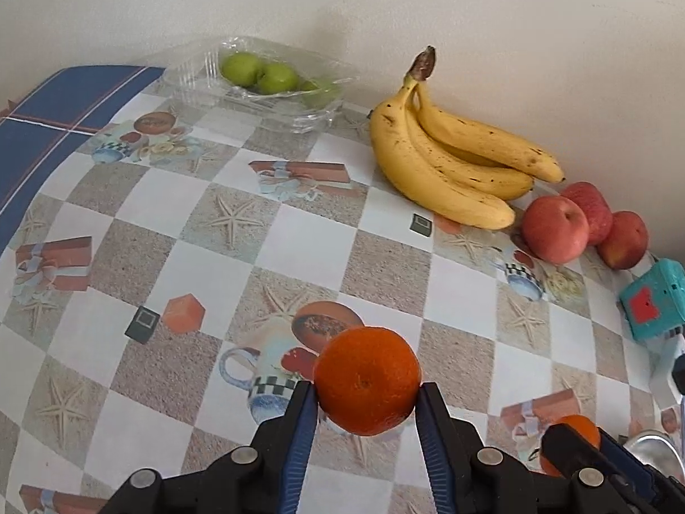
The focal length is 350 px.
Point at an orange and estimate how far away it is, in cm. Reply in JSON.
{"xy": [367, 376], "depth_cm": 10.8}
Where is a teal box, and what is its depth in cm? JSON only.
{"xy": [654, 297], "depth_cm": 29.1}
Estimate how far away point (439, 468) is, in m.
0.083
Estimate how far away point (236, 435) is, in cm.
18.9
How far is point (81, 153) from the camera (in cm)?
23.9
